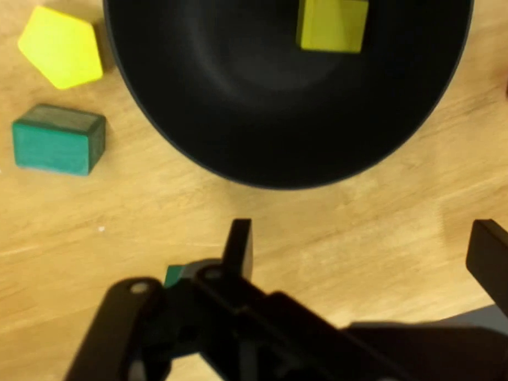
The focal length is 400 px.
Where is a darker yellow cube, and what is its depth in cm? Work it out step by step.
Location: (336, 25)
Endpoints: (297, 23), (364, 26)
Apparent size = √((364 − 297)² + (26 − 23)²) = 67 px
Actual size ≈ 3.7 cm
Depth = focal length × actual size ÷ apparent size = 400 × 3.7 ÷ 67 = 22.1 cm
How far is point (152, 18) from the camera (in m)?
0.209
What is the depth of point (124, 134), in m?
0.271
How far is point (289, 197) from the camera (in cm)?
31.0
